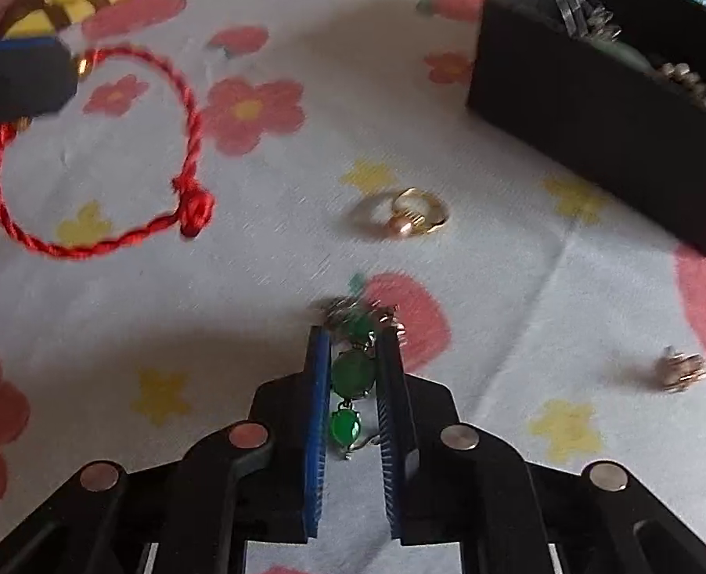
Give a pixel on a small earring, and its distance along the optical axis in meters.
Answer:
[681,370], 0.130 meters

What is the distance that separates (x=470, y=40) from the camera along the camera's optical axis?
0.779 feet

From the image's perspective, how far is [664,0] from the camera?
0.616ft

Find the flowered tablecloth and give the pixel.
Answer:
(513, 245)

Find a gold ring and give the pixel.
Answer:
[407,215]

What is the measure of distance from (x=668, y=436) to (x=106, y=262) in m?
0.20

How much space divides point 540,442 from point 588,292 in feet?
0.18

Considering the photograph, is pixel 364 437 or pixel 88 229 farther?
pixel 88 229

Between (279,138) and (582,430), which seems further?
(279,138)

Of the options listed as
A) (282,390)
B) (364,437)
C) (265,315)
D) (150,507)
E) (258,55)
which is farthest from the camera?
(258,55)

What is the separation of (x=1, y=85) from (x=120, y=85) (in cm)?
14.8

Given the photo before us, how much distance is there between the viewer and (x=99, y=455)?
0.395 feet

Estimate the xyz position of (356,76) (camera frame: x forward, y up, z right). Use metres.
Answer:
(0.215, 0.100, 0.002)

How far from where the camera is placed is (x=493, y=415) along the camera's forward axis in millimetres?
130

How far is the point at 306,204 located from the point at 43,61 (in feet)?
0.34

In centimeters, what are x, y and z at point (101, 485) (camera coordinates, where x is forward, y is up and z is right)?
(6.8, -3.4, -4.1)

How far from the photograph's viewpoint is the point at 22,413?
12.4cm

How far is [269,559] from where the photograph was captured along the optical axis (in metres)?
0.11

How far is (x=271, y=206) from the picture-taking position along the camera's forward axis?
0.17 metres

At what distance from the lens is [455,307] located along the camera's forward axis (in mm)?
149
